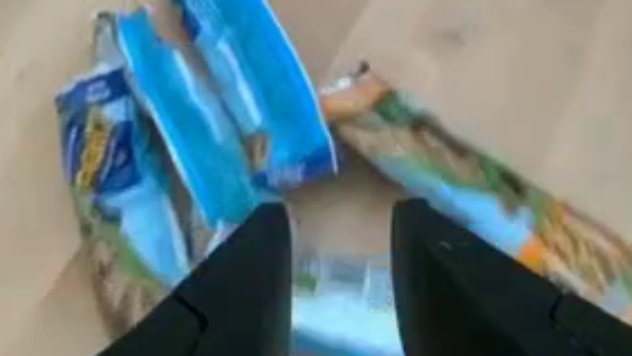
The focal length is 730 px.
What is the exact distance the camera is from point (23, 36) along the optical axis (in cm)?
30.2

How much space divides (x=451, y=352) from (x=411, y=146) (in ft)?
0.588

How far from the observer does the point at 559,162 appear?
28.5cm

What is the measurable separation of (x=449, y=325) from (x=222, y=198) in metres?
0.171

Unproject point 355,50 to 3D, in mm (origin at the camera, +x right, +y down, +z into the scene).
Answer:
(16, -54, 304)

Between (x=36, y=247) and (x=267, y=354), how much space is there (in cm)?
21.6

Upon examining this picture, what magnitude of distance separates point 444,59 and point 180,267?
14.0cm

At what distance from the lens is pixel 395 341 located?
0.774ft

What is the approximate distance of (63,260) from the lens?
263 millimetres

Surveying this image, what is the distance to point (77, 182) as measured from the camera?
250 millimetres

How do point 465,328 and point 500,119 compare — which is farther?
point 500,119

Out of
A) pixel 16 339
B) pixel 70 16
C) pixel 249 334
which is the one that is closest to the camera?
pixel 249 334

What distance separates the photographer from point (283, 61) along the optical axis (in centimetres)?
26.5

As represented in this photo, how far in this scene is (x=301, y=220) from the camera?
0.895 ft

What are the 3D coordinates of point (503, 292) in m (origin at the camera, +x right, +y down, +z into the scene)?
(0.019, 0.012, 0.079)

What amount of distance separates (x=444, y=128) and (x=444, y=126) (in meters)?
0.014

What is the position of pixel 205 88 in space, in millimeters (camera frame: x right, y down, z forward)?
(-42, -34, 271)

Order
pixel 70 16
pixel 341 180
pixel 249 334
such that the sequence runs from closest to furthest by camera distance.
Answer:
pixel 249 334
pixel 341 180
pixel 70 16

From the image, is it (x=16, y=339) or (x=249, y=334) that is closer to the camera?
(x=249, y=334)

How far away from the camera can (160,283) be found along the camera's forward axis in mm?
237

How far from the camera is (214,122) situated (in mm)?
263

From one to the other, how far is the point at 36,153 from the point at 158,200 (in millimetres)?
62

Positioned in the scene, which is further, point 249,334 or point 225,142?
point 225,142
